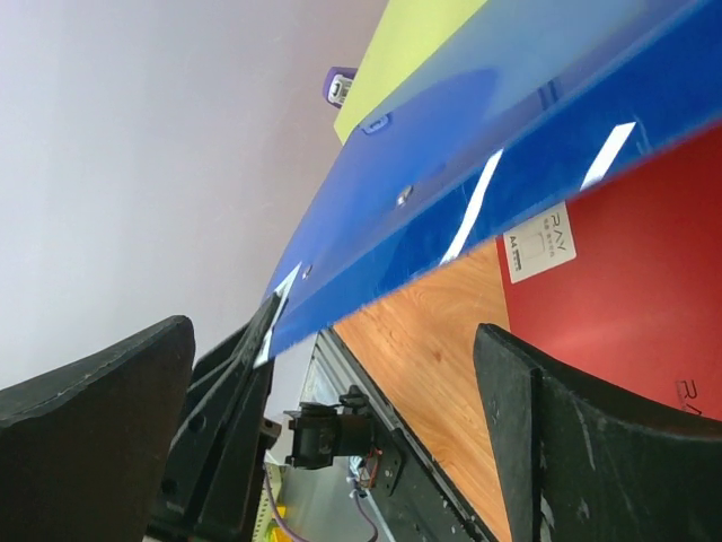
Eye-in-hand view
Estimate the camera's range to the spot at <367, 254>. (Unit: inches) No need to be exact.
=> about 7 inches
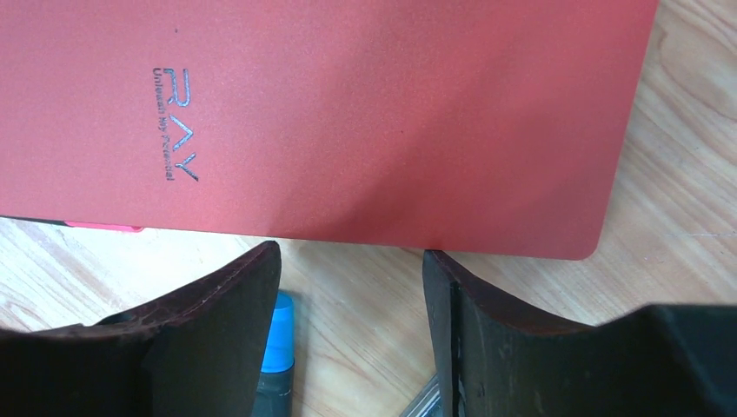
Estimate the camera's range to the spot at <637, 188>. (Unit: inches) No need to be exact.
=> about 5 inches
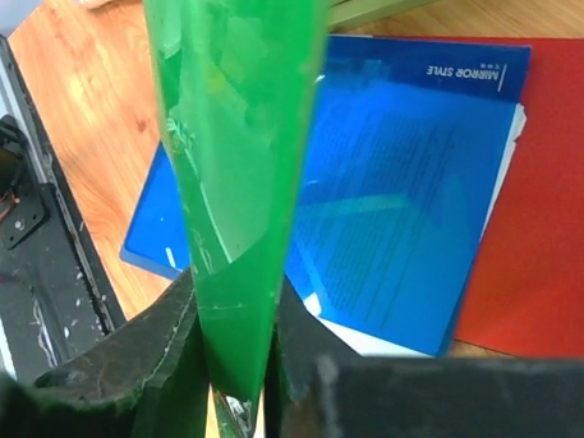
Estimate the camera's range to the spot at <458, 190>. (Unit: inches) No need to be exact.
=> about 16 inches
